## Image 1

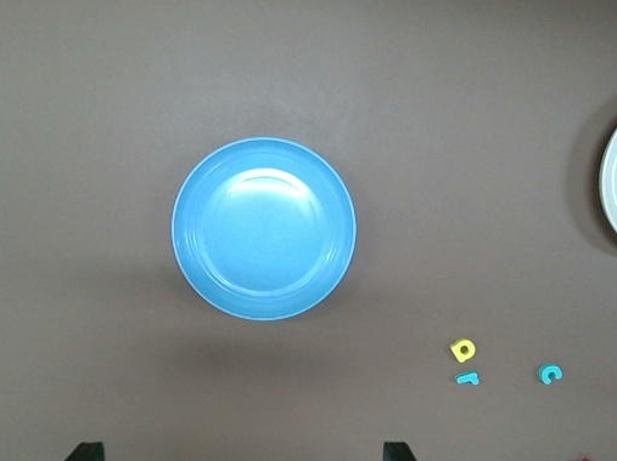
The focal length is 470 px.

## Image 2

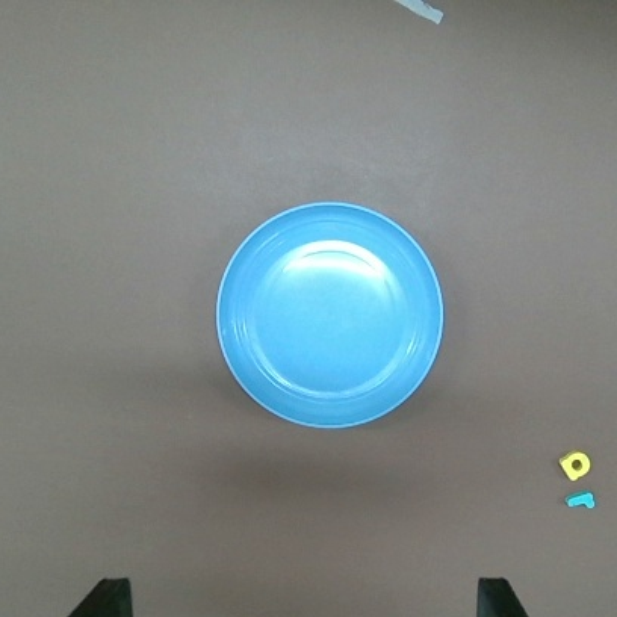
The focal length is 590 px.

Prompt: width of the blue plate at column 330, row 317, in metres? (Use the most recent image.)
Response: 0.199 meters

